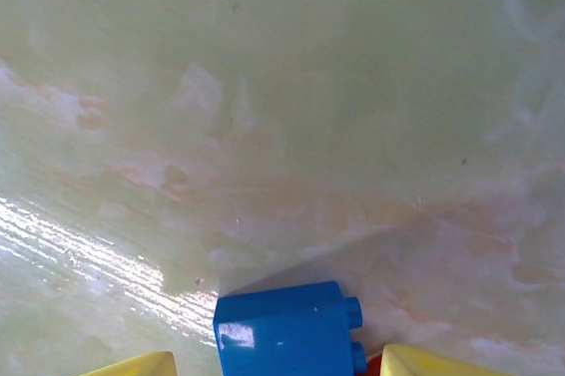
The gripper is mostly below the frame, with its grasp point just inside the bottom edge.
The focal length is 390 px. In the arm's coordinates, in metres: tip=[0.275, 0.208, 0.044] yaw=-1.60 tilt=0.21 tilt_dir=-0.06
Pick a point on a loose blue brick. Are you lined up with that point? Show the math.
Loose blue brick: at (284, 346)
Where the gripper would land: (277, 324)
Error right in the picture ≈ 0.002 m
Error up in the picture ≈ -0.007 m
Picture right, in the arm's axes = (cos(yaw), sin(yaw)) = (cos(-1.60), sin(-1.60)) = (-0.029, -1.000)
Picture up, in the arm's axes = (-sin(yaw), cos(yaw)) = (1.000, -0.029)
Move = error right × picture right + error up × picture up = 0.002 × (-0.029, -1.000) + (-0.007) × (1.000, -0.029) = (-0.007, -0.002) m
Target = tip + move = (0.275, 0.208) + (-0.007, -0.002) = (0.268, 0.206) m
Distance to move = √((-0.007)² + (-0.002)²) = 0.007 m
Lined up (within 0.02 m)? 0.007 < 0.02, so yes
